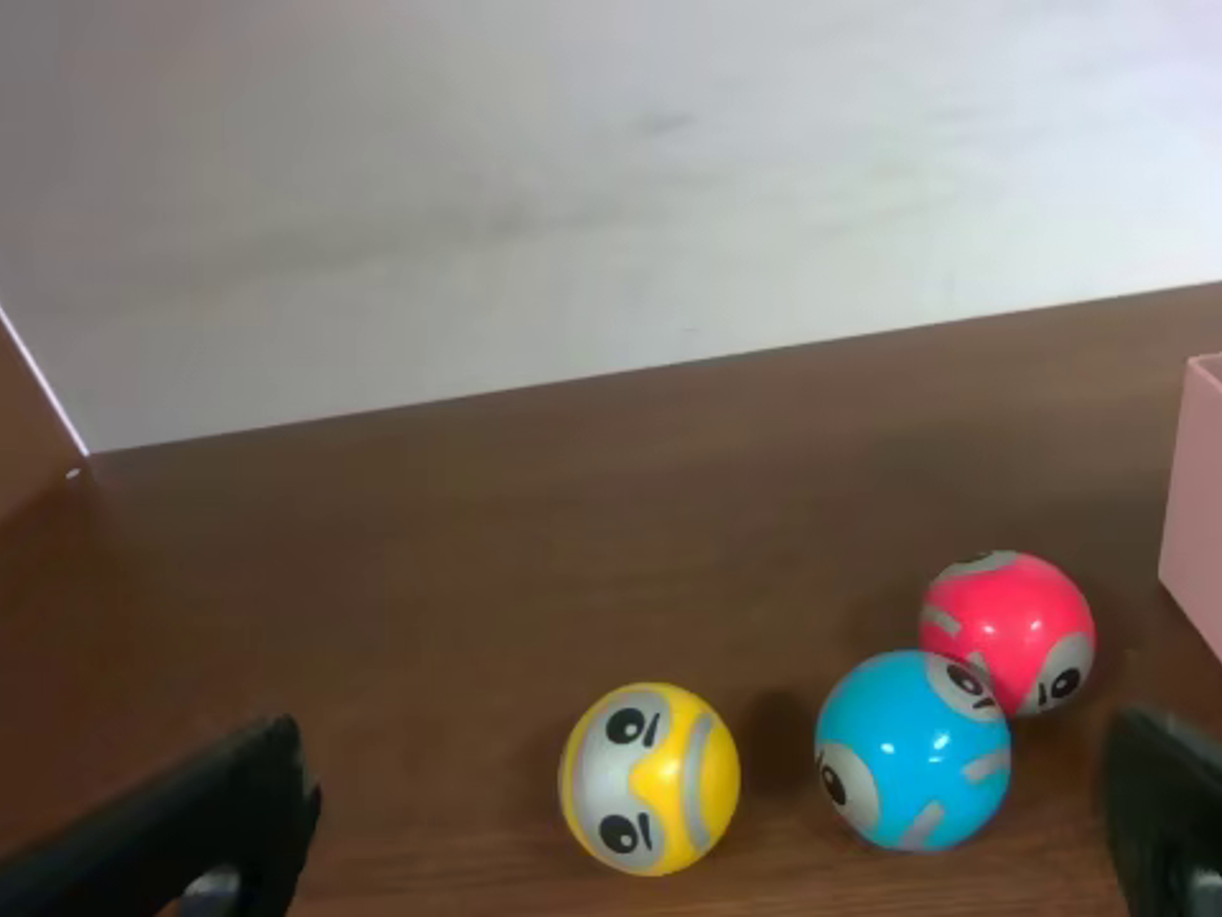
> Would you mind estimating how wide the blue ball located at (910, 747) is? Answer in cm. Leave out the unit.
5.6
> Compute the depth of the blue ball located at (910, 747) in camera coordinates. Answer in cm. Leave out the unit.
23.3
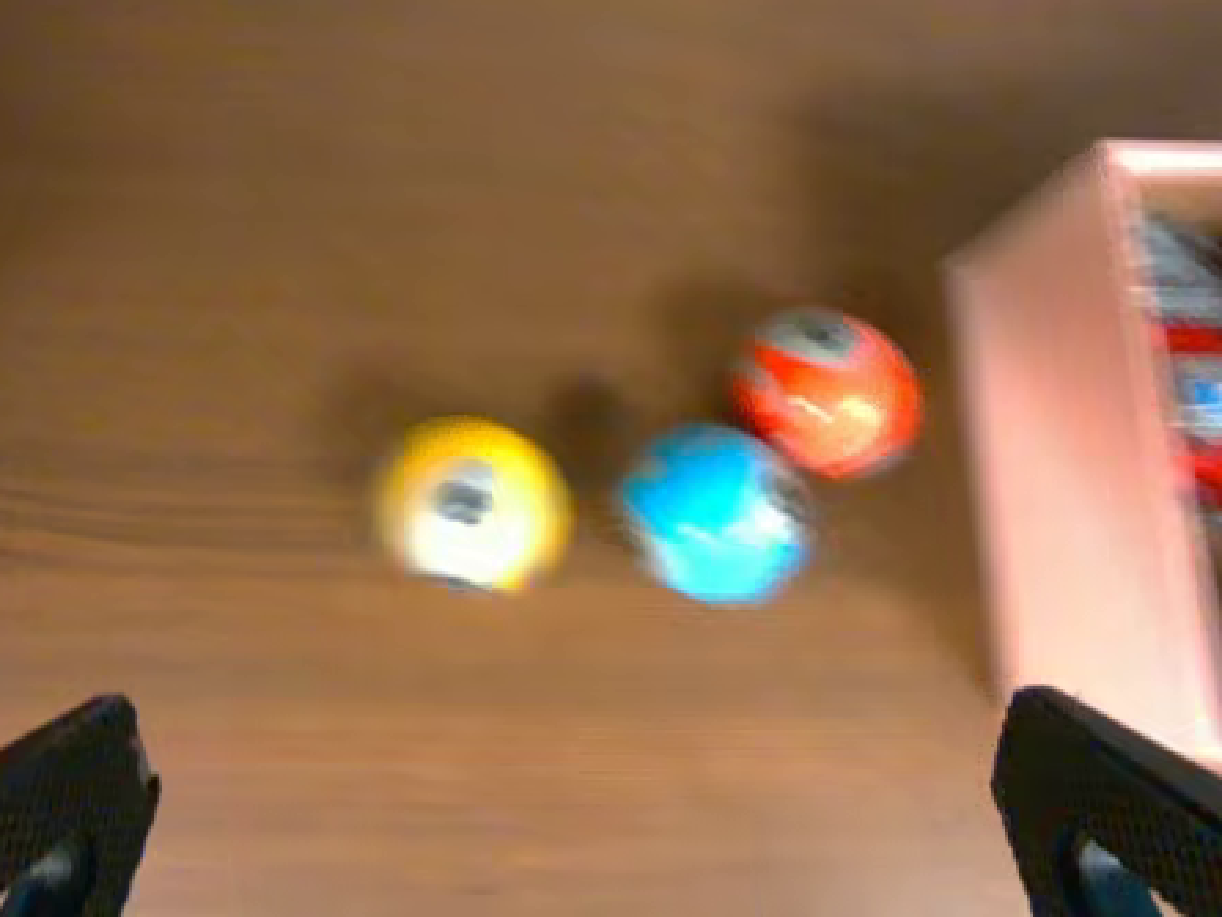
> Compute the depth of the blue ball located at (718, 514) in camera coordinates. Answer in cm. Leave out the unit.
29.3
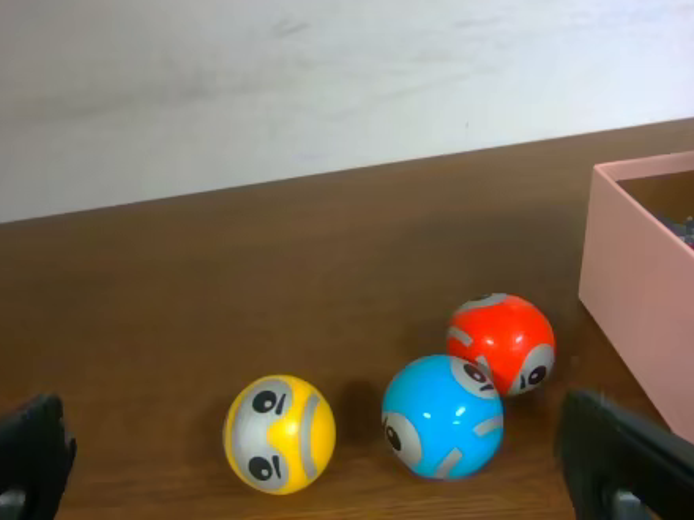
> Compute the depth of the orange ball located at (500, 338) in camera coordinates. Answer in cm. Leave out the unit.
27.2
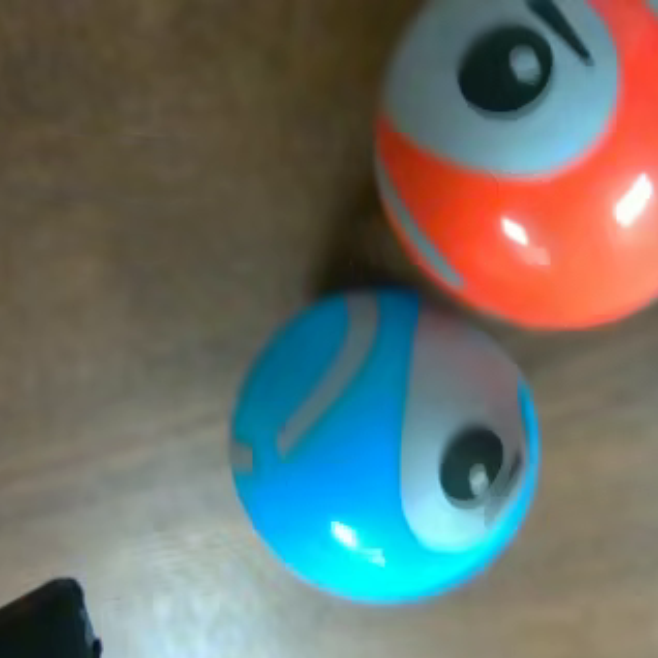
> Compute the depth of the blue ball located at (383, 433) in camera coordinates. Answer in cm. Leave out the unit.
10.7
